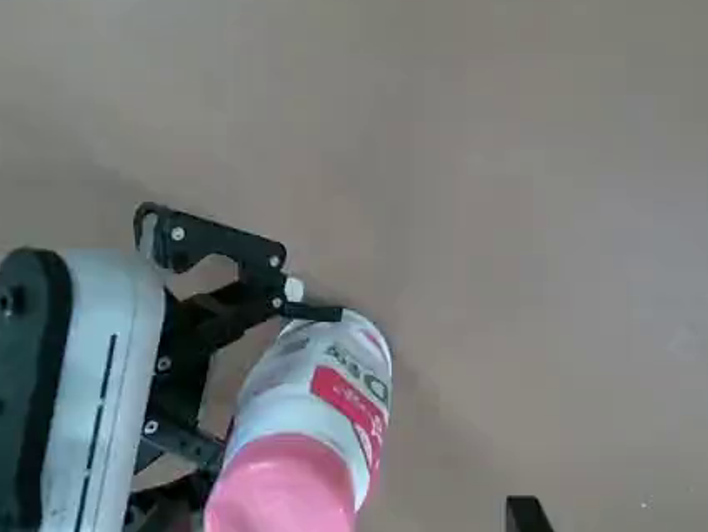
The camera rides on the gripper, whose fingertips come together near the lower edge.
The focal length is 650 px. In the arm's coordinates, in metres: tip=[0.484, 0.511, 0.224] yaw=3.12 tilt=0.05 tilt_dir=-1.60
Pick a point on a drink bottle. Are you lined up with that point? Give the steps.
Drink bottle: at (329, 397)
Where the gripper would land: (357, 479)
Error right in the image ≈ -0.010 m
Error up in the image ≈ 0.015 m
Image right, in the arm's axes = (cos(yaw), sin(yaw)) = (cos(3.12), sin(3.12)) = (-1.000, 0.022)
Image up, in the arm's axes = (-sin(yaw), cos(yaw)) = (-0.022, -1.000)
Move = error right × image right + error up × image up = -0.010 × (-1.000, 0.022) + 0.015 × (-0.022, -1.000) = (0.010, -0.015) m
Target = tip + move = (0.484, 0.511) + (0.010, -0.015) = (0.494, 0.496) m
Length of the move = √(0.010² + (-0.015)²) = 0.018 m
Lined up (within 0.02 m)? 0.018 < 0.02, so yes
